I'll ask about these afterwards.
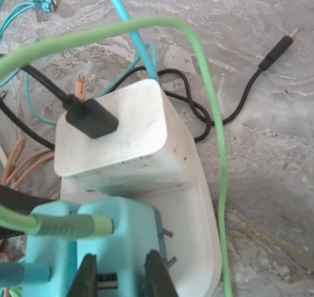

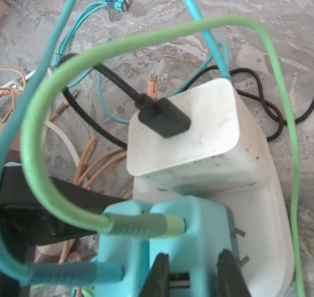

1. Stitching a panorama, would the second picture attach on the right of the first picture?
no
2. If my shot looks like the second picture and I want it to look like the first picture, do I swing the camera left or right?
right
